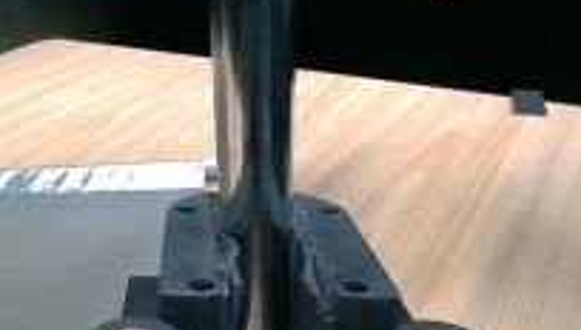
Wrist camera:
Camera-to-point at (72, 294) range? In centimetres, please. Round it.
27 centimeters.
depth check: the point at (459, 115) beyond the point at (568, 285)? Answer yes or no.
Yes.
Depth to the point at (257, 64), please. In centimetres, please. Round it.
8 centimeters.
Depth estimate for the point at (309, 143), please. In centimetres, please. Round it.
43 centimeters.
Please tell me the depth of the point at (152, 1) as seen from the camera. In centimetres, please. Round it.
145 centimeters.
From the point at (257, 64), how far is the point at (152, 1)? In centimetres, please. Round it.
145 centimeters.
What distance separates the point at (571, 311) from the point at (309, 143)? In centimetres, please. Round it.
20 centimeters.
